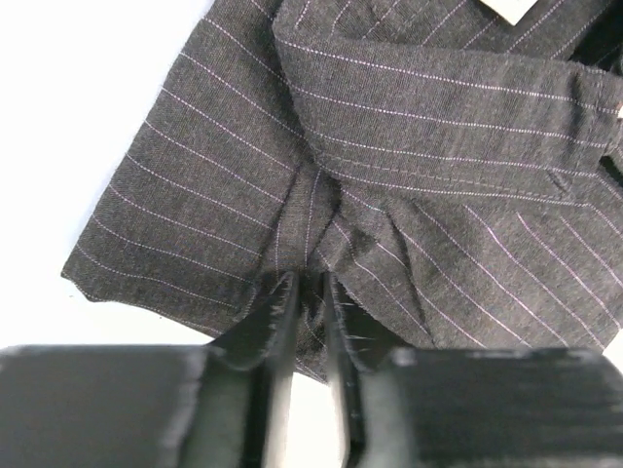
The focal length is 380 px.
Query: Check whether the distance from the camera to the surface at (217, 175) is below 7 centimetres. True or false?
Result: False.
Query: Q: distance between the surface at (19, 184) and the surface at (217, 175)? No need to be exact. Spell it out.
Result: Six centimetres.
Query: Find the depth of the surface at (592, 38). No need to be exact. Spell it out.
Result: Thirteen centimetres.
